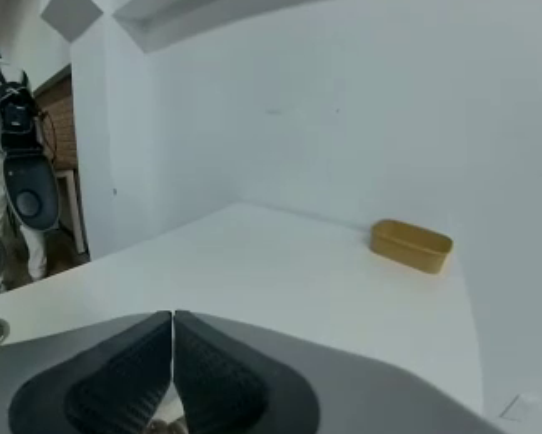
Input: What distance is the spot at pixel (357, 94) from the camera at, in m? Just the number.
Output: 0.591
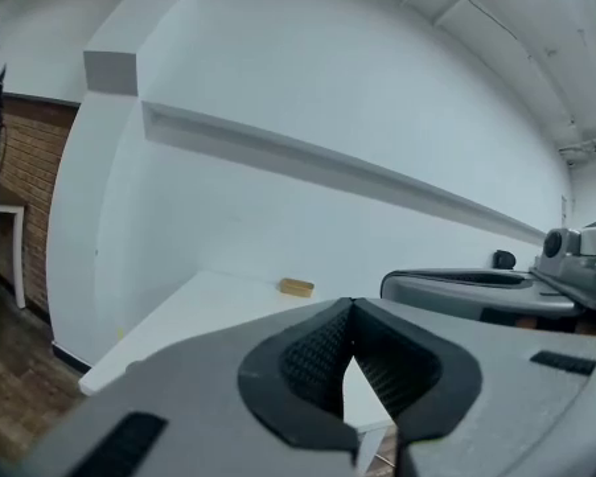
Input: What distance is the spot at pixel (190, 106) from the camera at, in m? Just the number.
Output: 0.814
